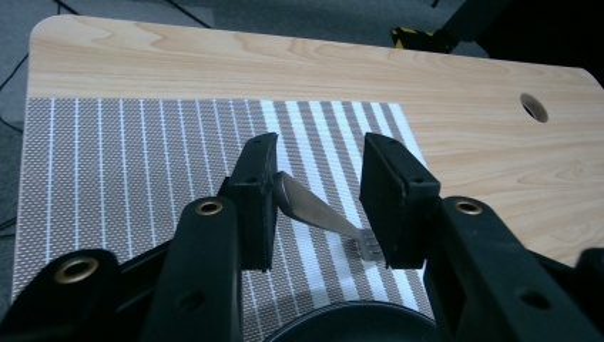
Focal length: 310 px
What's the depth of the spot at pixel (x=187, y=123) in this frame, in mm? Estimated at 224 millimeters.
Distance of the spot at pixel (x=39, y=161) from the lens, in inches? Approximately 7.1 inches.
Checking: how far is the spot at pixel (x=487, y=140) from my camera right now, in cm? I'd estimate 34.8 centimeters.
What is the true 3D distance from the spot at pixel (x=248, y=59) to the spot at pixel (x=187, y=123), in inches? About 3.5 inches apart.
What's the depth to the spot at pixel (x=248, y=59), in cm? Around 27.3 centimeters.
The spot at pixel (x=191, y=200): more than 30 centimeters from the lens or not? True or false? False
